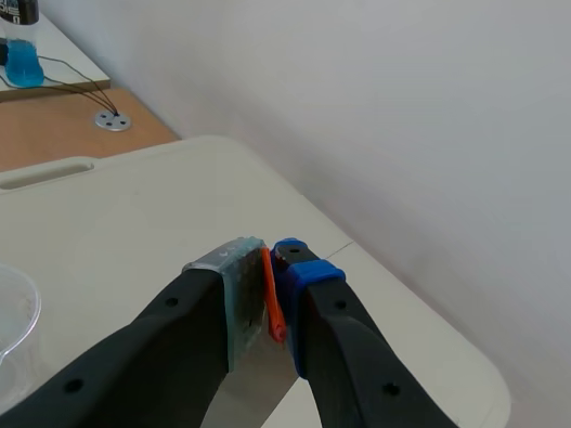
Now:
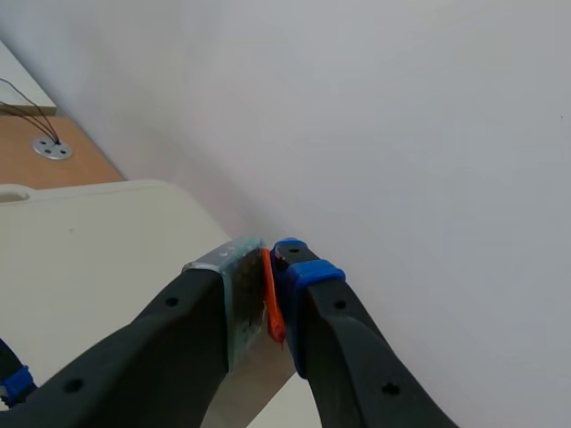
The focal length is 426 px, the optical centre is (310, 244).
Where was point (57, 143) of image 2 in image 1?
[117, 115]
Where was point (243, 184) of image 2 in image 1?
[298, 129]
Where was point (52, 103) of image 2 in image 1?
[106, 76]
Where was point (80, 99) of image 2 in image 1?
[130, 67]
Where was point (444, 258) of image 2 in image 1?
[523, 180]
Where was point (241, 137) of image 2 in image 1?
[289, 79]
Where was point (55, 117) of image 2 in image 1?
[111, 90]
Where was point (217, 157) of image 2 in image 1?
[268, 105]
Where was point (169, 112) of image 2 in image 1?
[215, 65]
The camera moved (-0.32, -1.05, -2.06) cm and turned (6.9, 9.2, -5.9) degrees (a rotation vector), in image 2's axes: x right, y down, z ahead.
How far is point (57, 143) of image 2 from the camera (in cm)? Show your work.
In image 1: (117, 115)
Lens distortion: small
With the camera's turn undone = (117, 115) rotated by (-6.9, -9.2, 5.9) degrees = (49, 137)
Parallax in x = 49 - 57 = -8 px, too small to triangulate
Estimated depth ≈ 92.3 cm
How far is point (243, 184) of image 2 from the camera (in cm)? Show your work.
In image 1: (298, 129)
Lens distortion: small
With the camera's turn undone = (298, 129) rotated by (-6.9, -9.2, 5.9) degrees = (239, 177)
Parallax in y = 177 - 184 = -7 px, too small to triangulate
Estimated depth ≈ 78.2 cm
